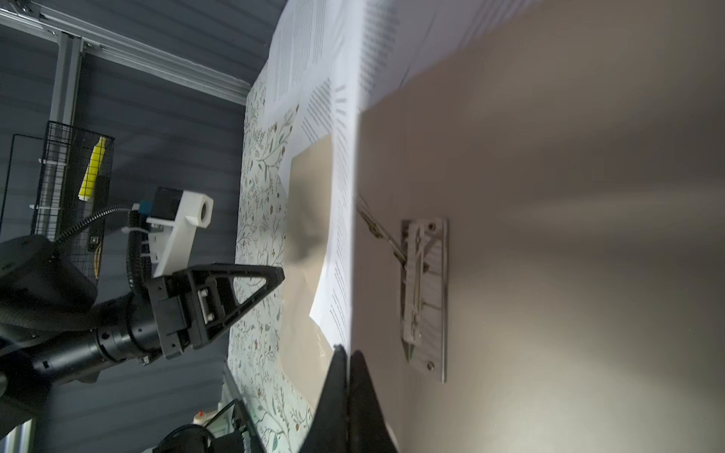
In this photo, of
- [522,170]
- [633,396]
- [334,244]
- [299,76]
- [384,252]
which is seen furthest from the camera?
[299,76]

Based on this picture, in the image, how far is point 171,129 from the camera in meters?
0.675

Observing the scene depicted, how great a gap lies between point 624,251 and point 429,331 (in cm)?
11.0

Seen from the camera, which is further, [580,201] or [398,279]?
[398,279]

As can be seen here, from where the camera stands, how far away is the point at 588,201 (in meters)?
0.114

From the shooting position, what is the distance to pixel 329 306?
283 millimetres

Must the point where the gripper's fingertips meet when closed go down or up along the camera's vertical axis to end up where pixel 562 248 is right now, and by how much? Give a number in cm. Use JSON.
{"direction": "up", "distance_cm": 3.8}

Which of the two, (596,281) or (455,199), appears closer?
(596,281)

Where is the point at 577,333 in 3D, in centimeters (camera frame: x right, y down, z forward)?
(10.2, 4.7, 11.4)

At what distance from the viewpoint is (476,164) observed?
0.158 metres

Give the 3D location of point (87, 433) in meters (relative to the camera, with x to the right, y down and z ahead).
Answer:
(-0.596, 0.455, 0.578)

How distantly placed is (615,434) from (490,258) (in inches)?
3.10

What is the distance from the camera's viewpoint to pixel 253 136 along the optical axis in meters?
0.640

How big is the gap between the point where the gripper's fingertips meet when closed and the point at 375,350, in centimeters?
13.7

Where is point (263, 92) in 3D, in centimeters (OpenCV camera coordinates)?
(-19.8, -27.8, 58.6)

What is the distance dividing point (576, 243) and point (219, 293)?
0.269 metres

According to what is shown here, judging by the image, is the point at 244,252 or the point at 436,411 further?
the point at 244,252

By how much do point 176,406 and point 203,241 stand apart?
16.23 inches

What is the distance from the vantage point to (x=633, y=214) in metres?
0.103

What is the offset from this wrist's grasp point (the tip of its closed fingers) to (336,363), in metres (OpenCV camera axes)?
(-0.003, -0.006, -0.011)

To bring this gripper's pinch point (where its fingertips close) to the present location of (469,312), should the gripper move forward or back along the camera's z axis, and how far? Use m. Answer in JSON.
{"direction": "forward", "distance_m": 0.060}

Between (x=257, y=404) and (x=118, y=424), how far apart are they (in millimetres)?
434

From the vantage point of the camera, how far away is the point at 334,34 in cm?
32.2

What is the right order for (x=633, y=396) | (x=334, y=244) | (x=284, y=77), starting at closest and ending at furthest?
(x=633, y=396) → (x=334, y=244) → (x=284, y=77)

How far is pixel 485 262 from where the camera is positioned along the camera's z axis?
148 millimetres

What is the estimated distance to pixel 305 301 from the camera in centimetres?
33.5

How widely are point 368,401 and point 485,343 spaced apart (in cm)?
10.8
